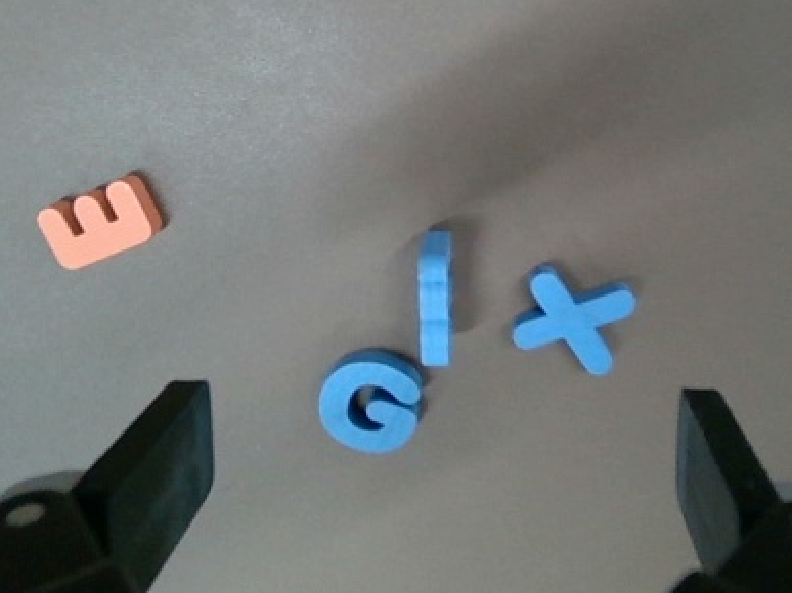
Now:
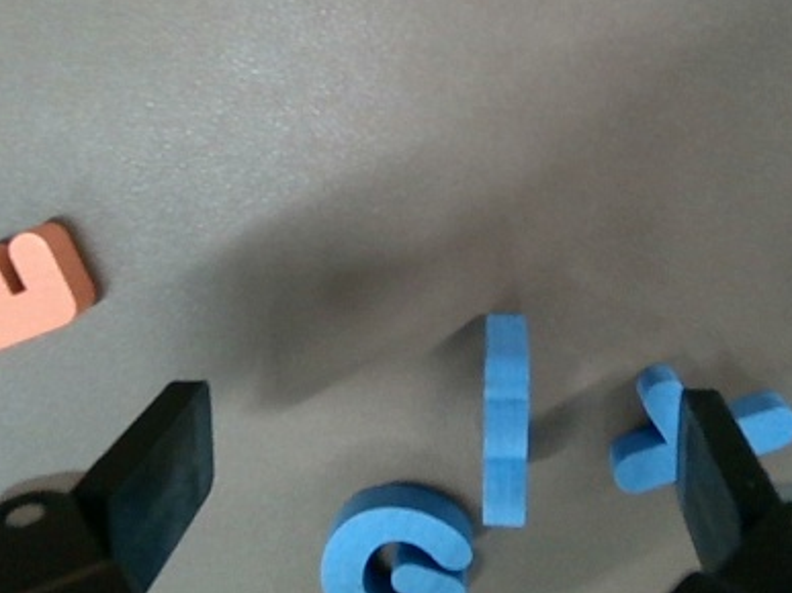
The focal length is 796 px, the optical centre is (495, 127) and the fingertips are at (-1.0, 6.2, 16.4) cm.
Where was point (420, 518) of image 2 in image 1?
[384, 369]
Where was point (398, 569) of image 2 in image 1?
[370, 404]
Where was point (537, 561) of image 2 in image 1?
[464, 400]
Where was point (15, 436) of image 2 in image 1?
[110, 320]
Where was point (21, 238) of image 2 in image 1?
[114, 184]
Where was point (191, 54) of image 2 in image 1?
[224, 59]
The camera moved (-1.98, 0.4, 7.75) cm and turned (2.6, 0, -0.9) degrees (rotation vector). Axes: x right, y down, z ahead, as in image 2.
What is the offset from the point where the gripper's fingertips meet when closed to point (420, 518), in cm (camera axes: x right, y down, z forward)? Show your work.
Match in image 1: (384, 369)
Lens distortion: small
With the camera's turn undone = (384, 369) rotated by (-2.6, 0, 0.9) degrees = (378, 407)
Parallax in y = 407 - 518 = -111 px
Pixels from centre = 407 - 127 = 280 px
Depth = (focal length * move down - pixels from centre * move ahead) / parallax = (796 * 0.4 - 280 * 7.75) / (-111) = (318.4 - 2170) / (-111) = -1851.6 / (-111) = 16.7 cm
Right of the camera = (x - centre x) * depth / focal length = (420 - 495) * 16.7 / 796 = -1.6 cm
Down from the camera = (y - centre y) * depth / focal length = (518 - 127) * 16.7 / 796 = 8.2 cm
From the fingertips = (right, down, depth) - fingertips = (-1.6, 8.2, 16.7) - (-1.0, 6.2, 16.4) = (-0.6, 2.0, 0.3) cm
If I closed now, would that point be between the fingertips? no
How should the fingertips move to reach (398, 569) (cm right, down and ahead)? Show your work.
Match in image 1: (370, 404)
Lens distortion: small
With the camera's turn undone = (370, 404) rotated by (-2.6, 0, 0.9) degrees = (363, 443)
Parallax in y = 443 - 569 = -126 px
Pixels from centre = 443 - 127 = 316 px
Depth = (focal length * move down - pixels from centre * move ahead) / parallax = (796 * 0.4 - 316 * 7.75) / (-126) = (318.4 - 2449) / (-126) = -2130.6 / (-126) = 16.9 cm
Right of the camera = (x - centre x) * depth / focal length = (398 - 495) * 16.9 / 796 = -2.1 cm
Down from the camera = (y - centre y) * depth / focal length = (569 - 127) * 16.9 / 796 = 9.4 cm
From the fingertips = (right, down, depth) - fingertips = (-2.1, 9.4, 16.9) - (-1.0, 6.2, 16.4) = (-1.1, 3.2, 0.5) cm
If I closed now, would that point be between the fingertips? no
